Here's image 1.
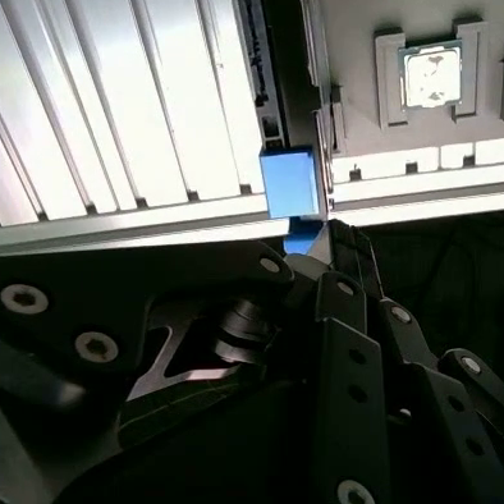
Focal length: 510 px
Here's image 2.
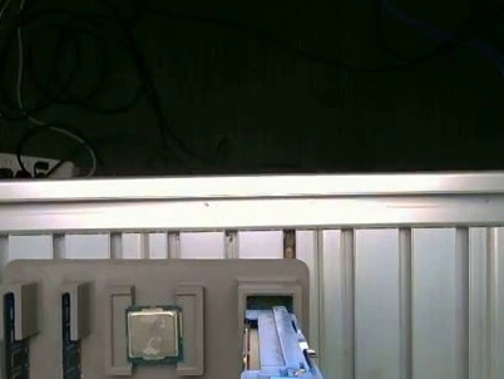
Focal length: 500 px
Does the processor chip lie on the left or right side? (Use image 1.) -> right
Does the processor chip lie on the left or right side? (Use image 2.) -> left
